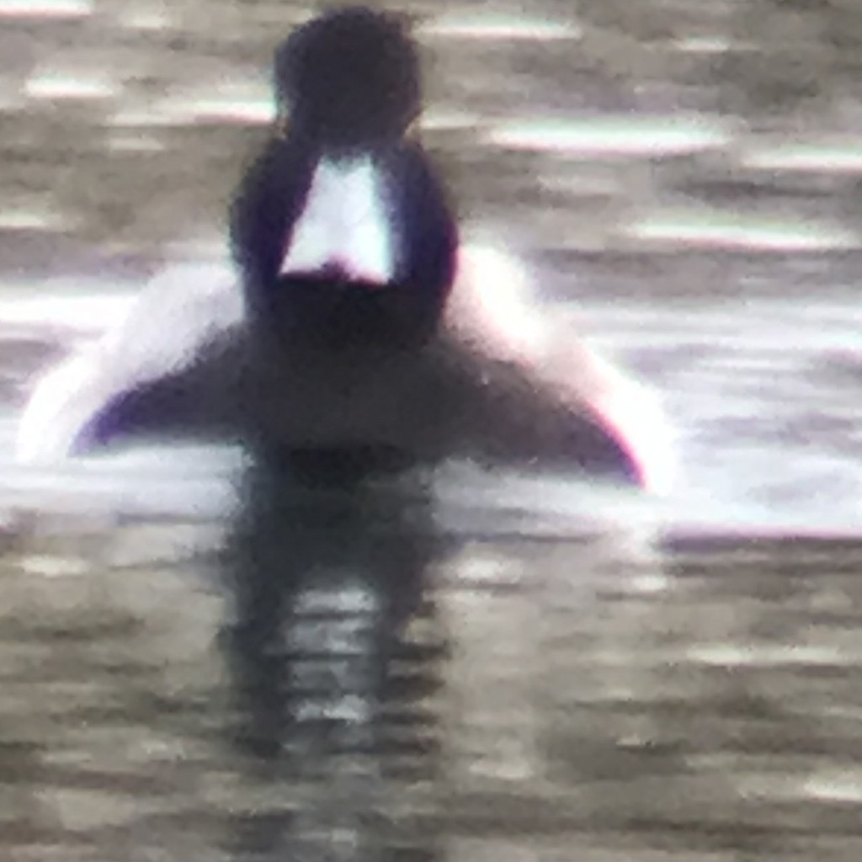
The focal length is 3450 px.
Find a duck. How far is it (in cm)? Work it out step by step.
Position in the image: (351, 308)
Edges: (154, 278), (654, 394)
Size in the image = √((654 − 154)² + (394 − 278)²) = 513 px
Real size ≈ 14.0 cm
Depth = focal length × real size ÷ size in the image = 3450 × 14.0 ÷ 513 = 94.2 cm
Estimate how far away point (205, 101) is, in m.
1.011
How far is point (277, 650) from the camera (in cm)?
91.6
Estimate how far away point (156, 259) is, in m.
0.998
